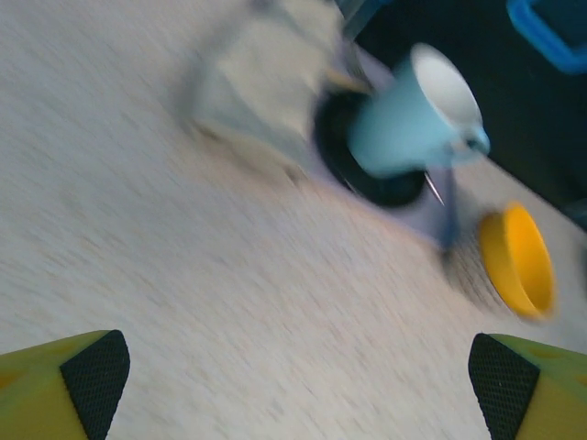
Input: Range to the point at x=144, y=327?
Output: 8.7in
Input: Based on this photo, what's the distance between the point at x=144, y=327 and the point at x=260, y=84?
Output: 8.6in
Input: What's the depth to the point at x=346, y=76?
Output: 16.8in
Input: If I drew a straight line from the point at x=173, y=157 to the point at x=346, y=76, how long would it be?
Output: 9.8in
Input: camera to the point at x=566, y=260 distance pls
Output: 21.9in
